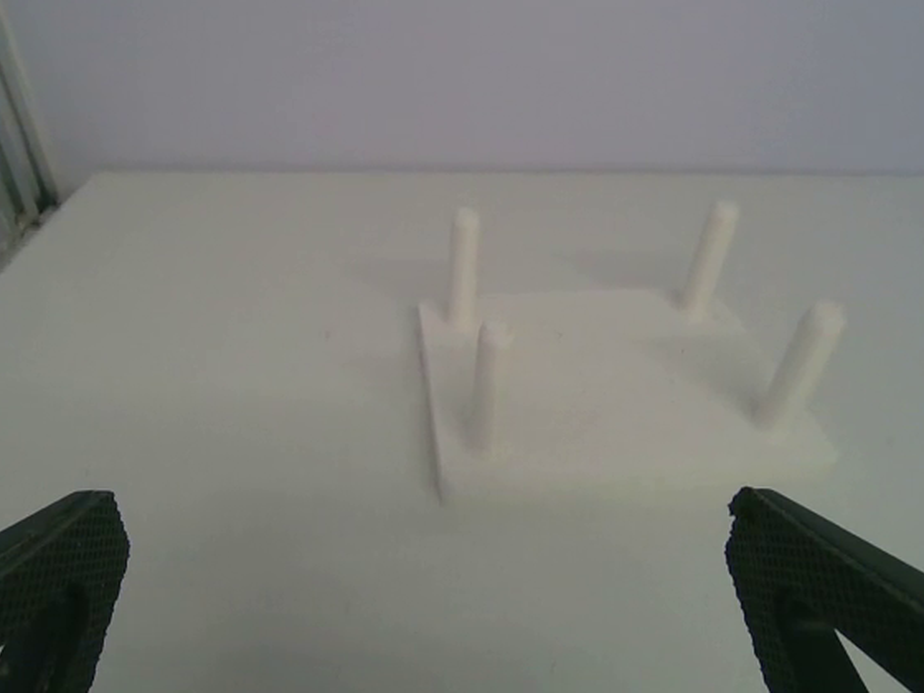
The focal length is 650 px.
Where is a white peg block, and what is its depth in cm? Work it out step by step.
Pixel: (819, 330)
Endpoints: (784, 357), (820, 376)
Span in pixels = sqrt((820 - 784)^2 + (376 - 357)^2) = 41 px
Real span ≈ 1.4 cm
Distance = focal length * real span / span in pixels = 650 * 1.4 / 41 = 22.2 cm
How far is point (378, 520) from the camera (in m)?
0.244
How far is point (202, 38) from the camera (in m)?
0.431
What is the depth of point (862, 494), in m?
0.254
